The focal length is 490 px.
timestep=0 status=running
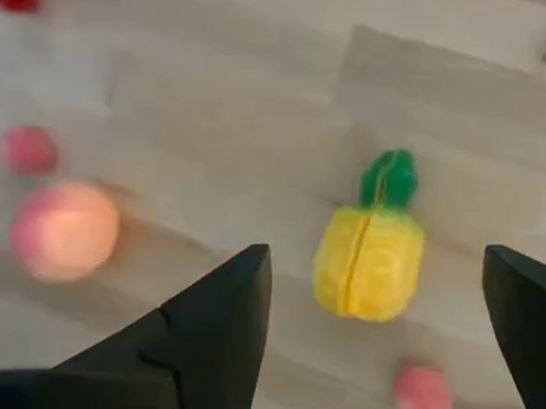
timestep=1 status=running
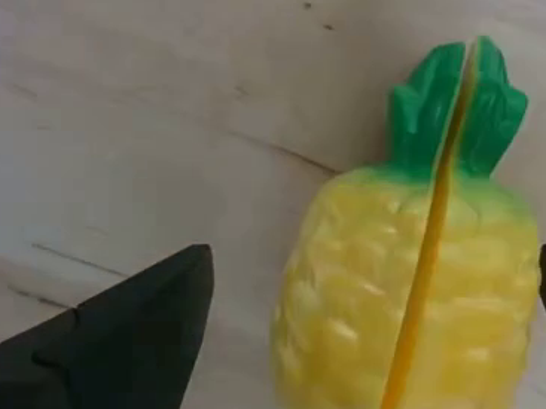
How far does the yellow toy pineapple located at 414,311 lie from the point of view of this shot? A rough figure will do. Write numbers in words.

Seventy-seven millimetres.

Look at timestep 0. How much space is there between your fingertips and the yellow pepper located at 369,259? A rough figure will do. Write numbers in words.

Ninety-eight millimetres.

